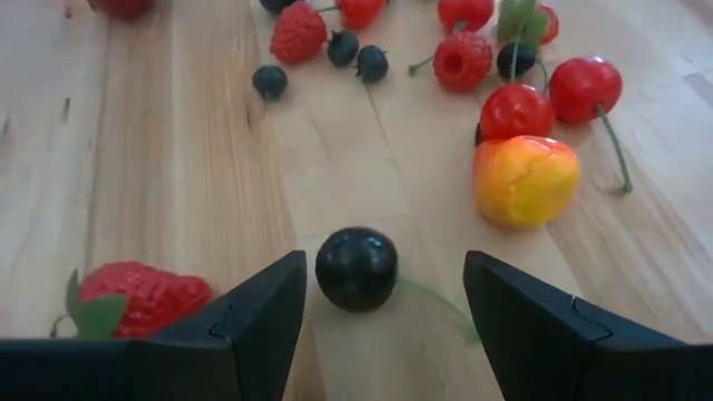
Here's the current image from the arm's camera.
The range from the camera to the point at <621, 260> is 12cm.
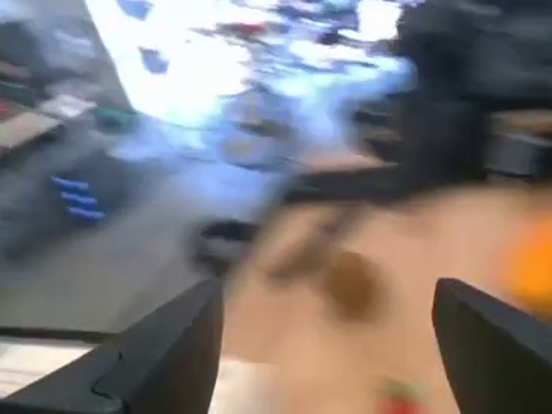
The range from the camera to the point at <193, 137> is 413cm.
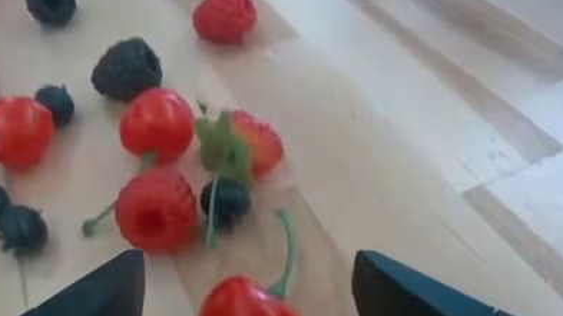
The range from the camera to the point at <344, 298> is 13cm.
